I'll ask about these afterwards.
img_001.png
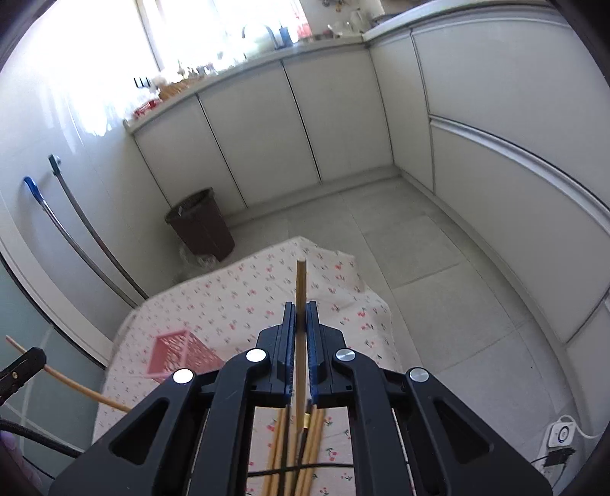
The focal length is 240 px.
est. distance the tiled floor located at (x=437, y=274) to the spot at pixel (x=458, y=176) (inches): 12.8
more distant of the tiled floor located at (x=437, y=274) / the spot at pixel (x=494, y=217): tiled floor located at (x=437, y=274)
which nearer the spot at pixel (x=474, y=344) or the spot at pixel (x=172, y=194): spot at pixel (x=474, y=344)
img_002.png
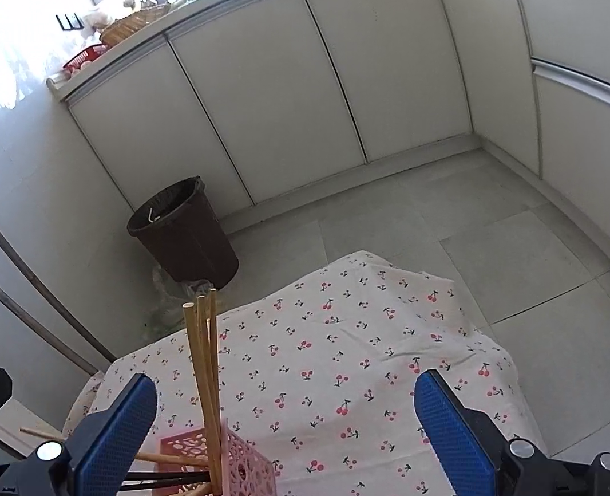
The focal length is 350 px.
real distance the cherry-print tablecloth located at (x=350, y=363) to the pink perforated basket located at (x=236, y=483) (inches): 7.3
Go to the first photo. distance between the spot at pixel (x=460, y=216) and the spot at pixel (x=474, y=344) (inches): 17.2
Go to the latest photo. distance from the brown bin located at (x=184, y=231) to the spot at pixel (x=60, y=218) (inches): 13.8
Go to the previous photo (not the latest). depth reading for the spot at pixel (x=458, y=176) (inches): 23.3
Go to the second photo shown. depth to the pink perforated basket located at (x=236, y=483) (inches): 8.8
